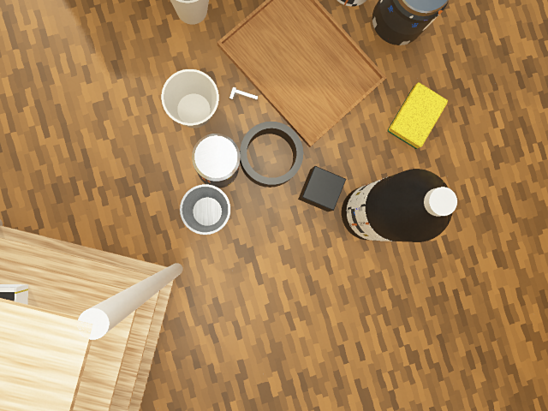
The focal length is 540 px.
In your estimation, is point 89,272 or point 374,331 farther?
point 374,331

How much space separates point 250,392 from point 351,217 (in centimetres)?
31.6

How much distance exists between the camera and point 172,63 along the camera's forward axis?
865 mm

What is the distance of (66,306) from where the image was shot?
49.3cm

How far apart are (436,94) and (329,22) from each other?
210 millimetres

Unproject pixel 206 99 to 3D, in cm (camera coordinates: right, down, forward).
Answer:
(-10.7, -16.8, 86.1)

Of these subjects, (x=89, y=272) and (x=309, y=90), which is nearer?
(x=89, y=272)

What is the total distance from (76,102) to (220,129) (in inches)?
8.99

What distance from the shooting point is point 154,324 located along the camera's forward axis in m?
0.831

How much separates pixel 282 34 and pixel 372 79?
16.4 cm

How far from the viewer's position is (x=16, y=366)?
0.324 meters

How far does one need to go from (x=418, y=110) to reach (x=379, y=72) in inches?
3.47

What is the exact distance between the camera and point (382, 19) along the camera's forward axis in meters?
0.846

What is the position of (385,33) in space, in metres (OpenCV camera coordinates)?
(0.179, -0.275, 0.867)

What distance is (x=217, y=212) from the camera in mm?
854

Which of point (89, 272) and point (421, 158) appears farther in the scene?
point (421, 158)

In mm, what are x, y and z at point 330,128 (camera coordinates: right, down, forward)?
(91, -124, 866)

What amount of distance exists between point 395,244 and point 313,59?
32.8 centimetres

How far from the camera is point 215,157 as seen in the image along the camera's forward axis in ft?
2.429

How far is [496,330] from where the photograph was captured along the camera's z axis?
885 millimetres

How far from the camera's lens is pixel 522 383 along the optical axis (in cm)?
88.3
